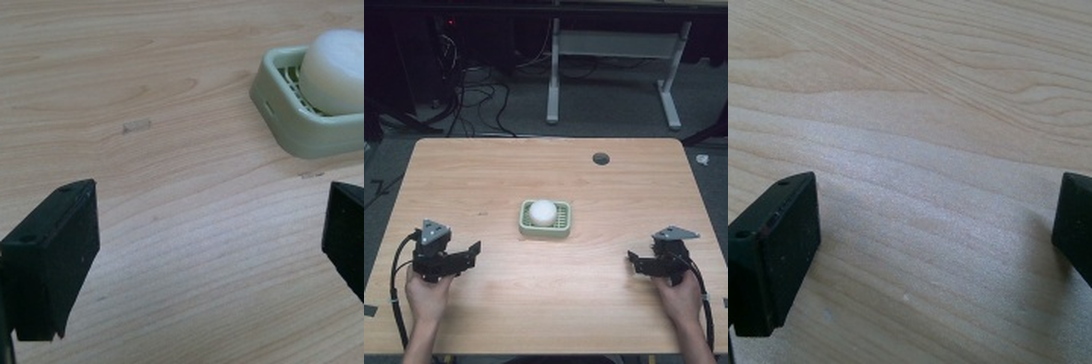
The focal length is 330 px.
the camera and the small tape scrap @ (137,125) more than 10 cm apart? Yes.
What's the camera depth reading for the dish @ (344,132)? Around 21.9 cm.
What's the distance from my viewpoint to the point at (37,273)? Around 6.6 cm.
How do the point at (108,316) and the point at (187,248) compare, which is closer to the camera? The point at (108,316).
